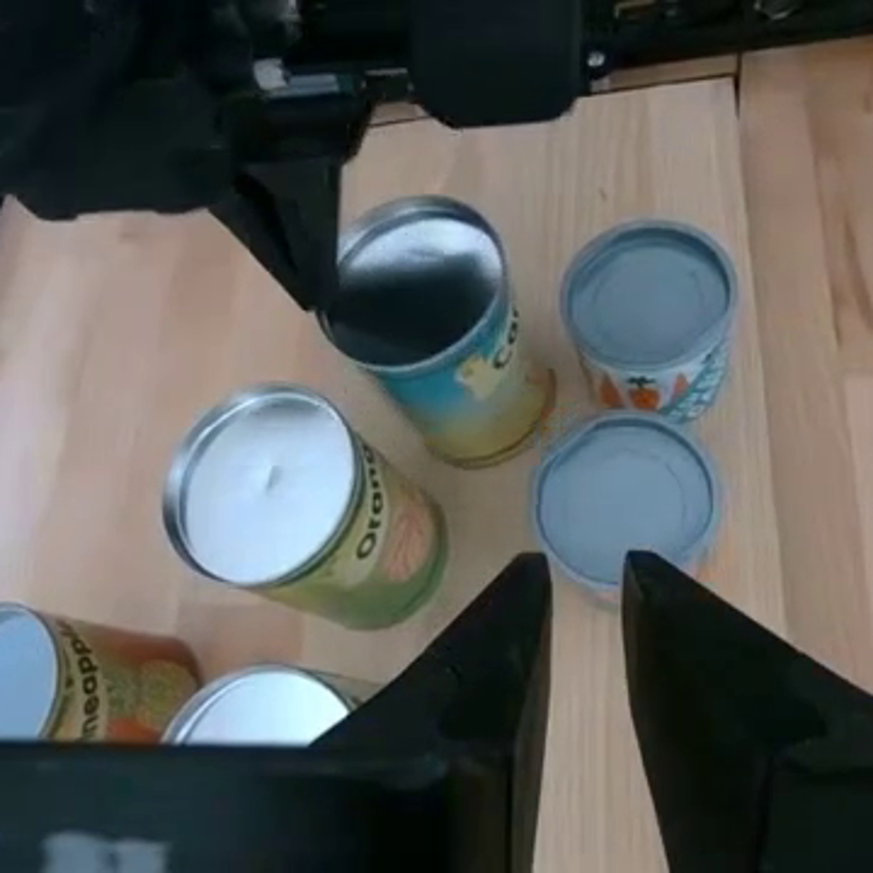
To line the gripper up with the grey-topped can located at <624, 493>, it needs to move 2.9 cm right.
For the fingertips to be even with the silver-topped can located at <651, 287>, the arm must advance 20.3 cm.
To be level with the grey-topped can located at <624, 493>, the gripper must still advance 15.4 cm.
In my own camera frame, to point at the silver-topped can located at <651, 287> I have to go up.
With respect to the fingers, the silver-topped can located at <651, 287> is located on the right.
